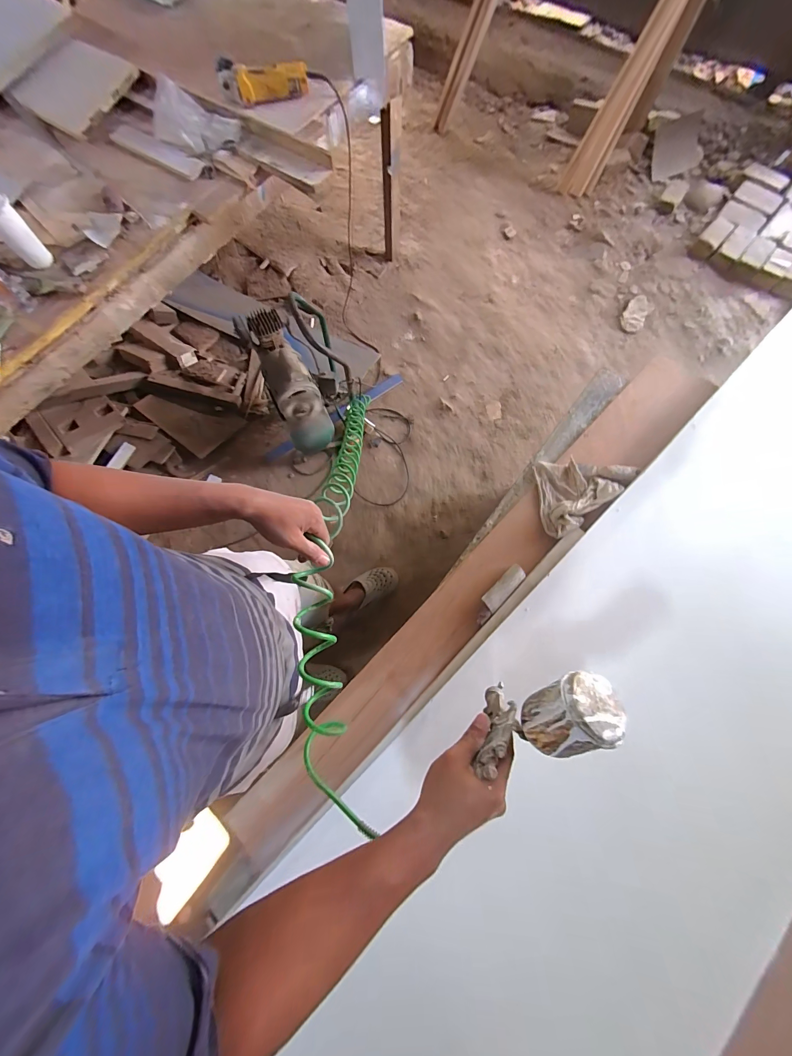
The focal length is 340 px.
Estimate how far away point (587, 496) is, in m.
0.742
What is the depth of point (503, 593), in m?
0.682
